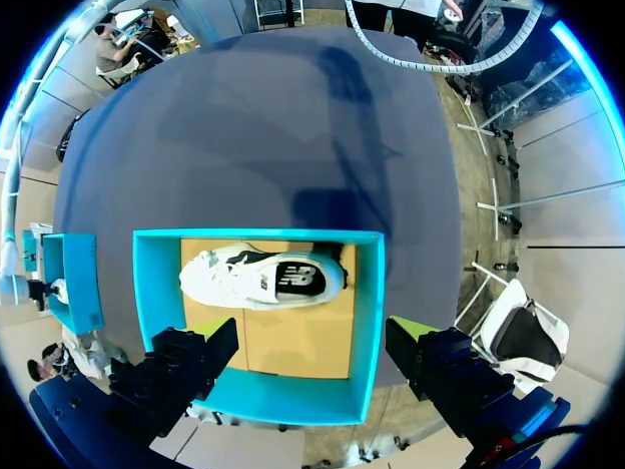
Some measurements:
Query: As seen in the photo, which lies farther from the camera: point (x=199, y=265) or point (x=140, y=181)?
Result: point (x=140, y=181)
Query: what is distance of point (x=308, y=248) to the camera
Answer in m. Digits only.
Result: 0.381
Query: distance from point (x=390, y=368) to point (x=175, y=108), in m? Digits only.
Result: 0.826
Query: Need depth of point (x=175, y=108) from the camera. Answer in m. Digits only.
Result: 0.411
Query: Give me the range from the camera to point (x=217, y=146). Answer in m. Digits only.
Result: 0.399
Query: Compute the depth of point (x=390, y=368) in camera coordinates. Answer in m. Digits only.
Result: 0.364
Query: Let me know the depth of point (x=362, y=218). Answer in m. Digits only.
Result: 0.384
